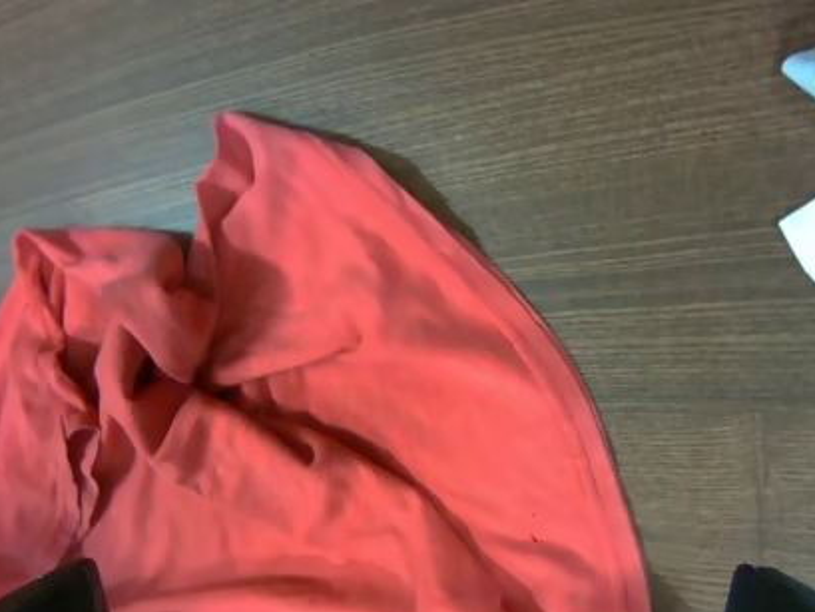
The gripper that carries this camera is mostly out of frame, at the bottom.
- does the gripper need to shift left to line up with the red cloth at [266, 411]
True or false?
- true
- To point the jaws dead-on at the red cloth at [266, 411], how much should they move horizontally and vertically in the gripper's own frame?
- left by 8.8 centimetres; down by 9.6 centimetres
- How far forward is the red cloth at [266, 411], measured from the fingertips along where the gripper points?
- 22.5 centimetres
